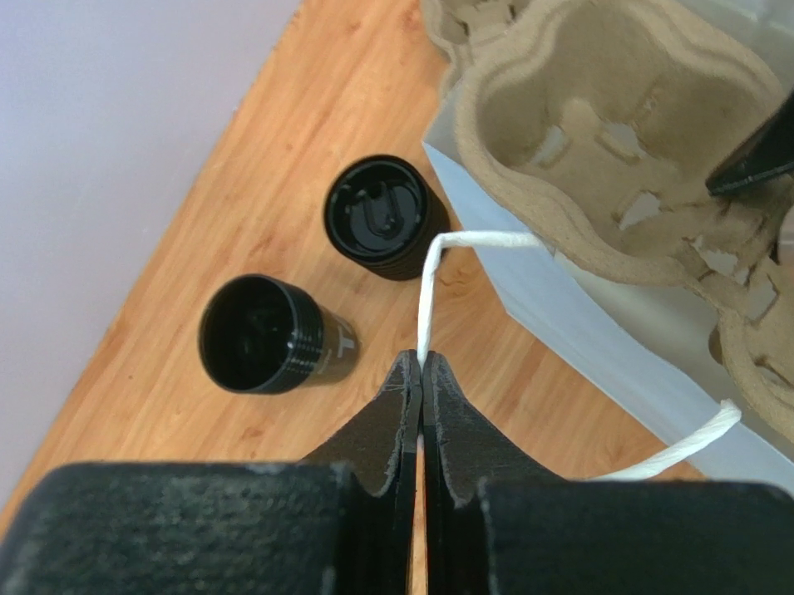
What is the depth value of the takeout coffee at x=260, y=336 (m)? It's roughly 0.439 meters from the lens.
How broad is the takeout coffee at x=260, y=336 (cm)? Just about 10.0 centimeters.
